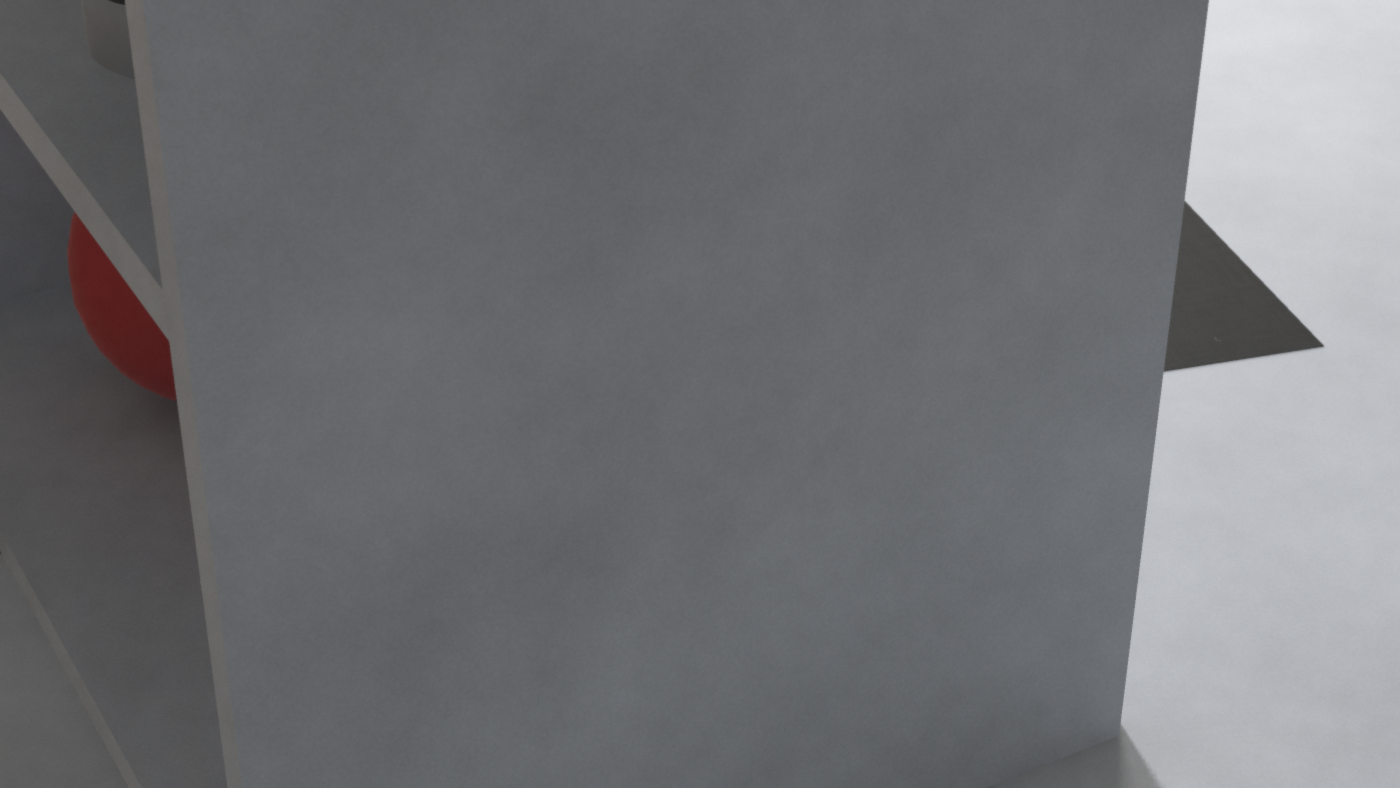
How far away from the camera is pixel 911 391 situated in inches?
18.86

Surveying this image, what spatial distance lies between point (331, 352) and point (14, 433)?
27.3cm

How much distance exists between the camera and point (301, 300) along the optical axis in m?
0.40

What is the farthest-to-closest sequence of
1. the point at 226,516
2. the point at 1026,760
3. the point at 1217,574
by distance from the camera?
the point at 1217,574
the point at 1026,760
the point at 226,516

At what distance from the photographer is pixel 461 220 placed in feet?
1.34

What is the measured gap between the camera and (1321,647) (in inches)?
23.37

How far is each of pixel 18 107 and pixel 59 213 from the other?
250 mm

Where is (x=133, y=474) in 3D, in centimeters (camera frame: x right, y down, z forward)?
(-14.6, 2.1, 63.6)

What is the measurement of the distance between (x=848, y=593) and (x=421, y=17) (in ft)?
0.55

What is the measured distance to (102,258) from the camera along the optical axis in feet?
2.05

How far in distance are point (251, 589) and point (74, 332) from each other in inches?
11.60

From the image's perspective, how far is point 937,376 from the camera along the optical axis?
1.577 ft

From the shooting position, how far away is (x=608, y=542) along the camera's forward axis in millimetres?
459

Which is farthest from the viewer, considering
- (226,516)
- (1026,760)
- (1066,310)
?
(1026,760)

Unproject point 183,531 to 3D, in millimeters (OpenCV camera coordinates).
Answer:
(-128, 34, 615)

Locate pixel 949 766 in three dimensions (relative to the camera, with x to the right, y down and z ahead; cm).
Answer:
(5.4, 8.1, 54.0)

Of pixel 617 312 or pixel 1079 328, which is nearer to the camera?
pixel 617 312

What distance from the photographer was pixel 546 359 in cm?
43.1

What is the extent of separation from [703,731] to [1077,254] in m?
0.12

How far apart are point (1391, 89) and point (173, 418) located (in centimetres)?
44.1

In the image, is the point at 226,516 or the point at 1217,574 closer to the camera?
the point at 226,516

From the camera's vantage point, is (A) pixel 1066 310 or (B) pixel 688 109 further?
(A) pixel 1066 310

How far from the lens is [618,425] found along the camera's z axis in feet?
1.46
